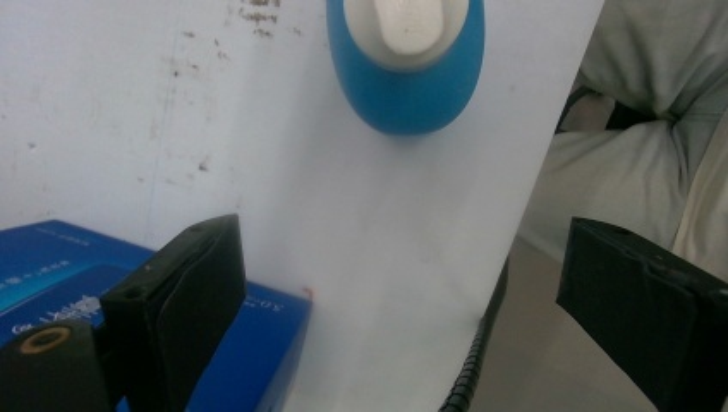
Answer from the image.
### Which one is closer to the lens, pixel x=495, y=62 or pixel x=603, y=363, in this image?
Pixel x=495, y=62.

### how far between pixel x=495, y=62 and pixel x=380, y=83
Around 19.7 cm.

### Tell me the distance from the viewpoint to pixel x=440, y=24.
Around 8.7 cm.

### Of the two, pixel x=428, y=284 and pixel x=380, y=83, which is closest to the camera?
Pixel x=380, y=83.

### Please tell me whether pixel x=512, y=304 or pixel x=409, y=275 is farther from the camera.
Pixel x=512, y=304.

### Measure the straight-line distance from pixel x=440, y=24 to pixel x=512, y=304.
Around 94.7 cm.

